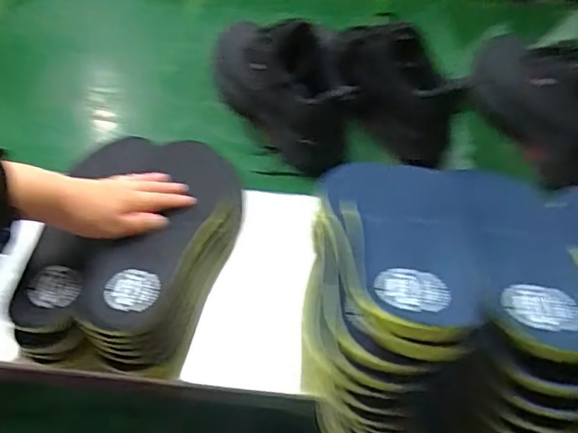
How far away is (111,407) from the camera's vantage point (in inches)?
40.29

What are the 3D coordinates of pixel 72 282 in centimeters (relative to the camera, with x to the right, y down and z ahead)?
(-19.5, 5.9, 44.8)

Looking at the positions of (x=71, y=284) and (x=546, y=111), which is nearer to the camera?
(x=71, y=284)

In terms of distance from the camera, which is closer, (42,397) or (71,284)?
(71,284)

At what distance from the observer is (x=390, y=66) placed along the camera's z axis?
629 millimetres

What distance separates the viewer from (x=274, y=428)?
1009mm

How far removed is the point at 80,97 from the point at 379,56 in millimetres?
423

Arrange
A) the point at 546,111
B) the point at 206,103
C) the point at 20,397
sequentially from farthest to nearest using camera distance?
the point at 20,397
the point at 206,103
the point at 546,111

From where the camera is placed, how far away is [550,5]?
3.061 ft

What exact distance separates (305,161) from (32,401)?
0.787 metres

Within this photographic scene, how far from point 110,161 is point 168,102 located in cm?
17.0

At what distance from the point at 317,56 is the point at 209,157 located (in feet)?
0.640

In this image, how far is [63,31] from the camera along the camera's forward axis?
847 millimetres

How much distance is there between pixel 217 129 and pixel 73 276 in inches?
11.97

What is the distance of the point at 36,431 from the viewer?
985mm

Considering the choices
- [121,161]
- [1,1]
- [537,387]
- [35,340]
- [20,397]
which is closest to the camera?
[537,387]

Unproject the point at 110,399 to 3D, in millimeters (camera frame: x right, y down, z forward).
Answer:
(-368, 377, 1028)

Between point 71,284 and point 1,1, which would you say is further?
point 1,1

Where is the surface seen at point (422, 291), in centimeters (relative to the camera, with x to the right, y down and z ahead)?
(8.2, 4.6, 31.3)

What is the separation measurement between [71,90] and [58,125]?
0.197ft

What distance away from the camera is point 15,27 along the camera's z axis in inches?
31.50

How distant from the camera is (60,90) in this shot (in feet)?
2.451

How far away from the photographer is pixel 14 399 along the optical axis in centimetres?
100.4
